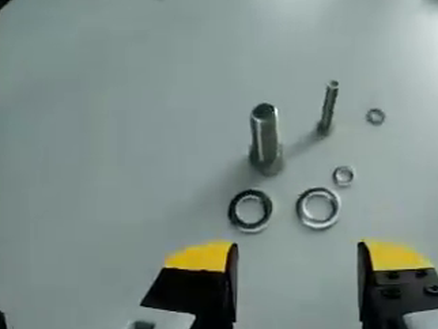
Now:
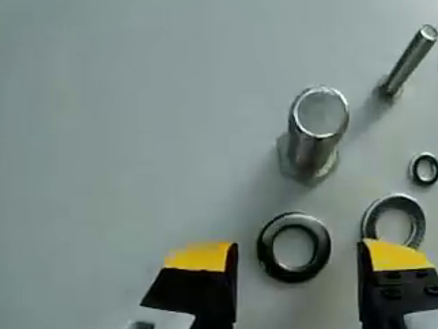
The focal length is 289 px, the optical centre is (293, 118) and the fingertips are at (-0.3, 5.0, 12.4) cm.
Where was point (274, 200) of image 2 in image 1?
[241, 184]
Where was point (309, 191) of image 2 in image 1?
[265, 179]
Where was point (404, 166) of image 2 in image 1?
[329, 173]
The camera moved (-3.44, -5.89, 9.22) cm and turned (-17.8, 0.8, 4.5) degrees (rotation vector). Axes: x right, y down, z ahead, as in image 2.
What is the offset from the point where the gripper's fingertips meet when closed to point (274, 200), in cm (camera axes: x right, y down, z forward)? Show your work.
In image 1: (241, 184)
Lens distortion: small
Without the rotation = (241, 184) rotated by (17.8, -0.8, -4.5) degrees = (240, 97)
Shift in y = 97 - 200 = -103 px
Pixels from centre = 97 - 118 = -21 px
Depth = (focal length * move down - pixels from centre * move ahead) / shift = (289 * (-5.89) - (-21) * 9.22) / (-103) = (-1702.21 - (-193.62)) / (-103) = -1508.59 / (-103) = 14.6 cm
Right of the camera = (x - centre x) * depth / focal length = (274 - 293) * 14.6 / 289 = -1.0 cm
Down from the camera = (y - centre y) * depth / focal length = (200 - 118) * 14.6 / 289 = 4.1 cm
From the fingertips = (right, down, depth) - fingertips = (-1.0, 4.1, 14.6) - (-0.3, 5.0, 12.4) = (-0.7, -0.9, 2.2) cm
Between the fingers? no
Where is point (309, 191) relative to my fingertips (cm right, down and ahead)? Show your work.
In image 1: (265, 179)
Lens distortion: small
Without the rotation = (265, 179) rotated by (17.8, -0.8, -4.5) degrees = (263, 90)
Shift in y = 90 - 191 = -101 px
Pixels from centre = 90 - 118 = -28 px
Depth = (focal length * move down - pixels from centre * move ahead) / shift = (289 * (-5.89) - (-28) * 9.22) / (-101) = (-1702.21 - (-258.16)) / (-101) = -1444.05 / (-101) = 14.3 cm
Right of the camera = (x - centre x) * depth / focal length = (309 - 293) * 14.3 / 289 = 0.8 cm
Down from the camera = (y - centre y) * depth / focal length = (191 - 118) * 14.3 / 289 = 3.6 cm
From the fingertips = (right, down, depth) - fingertips = (0.8, 3.6, 14.3) - (-0.3, 5.0, 12.4) = (1.1, -1.4, 1.9) cm
Between the fingers? no
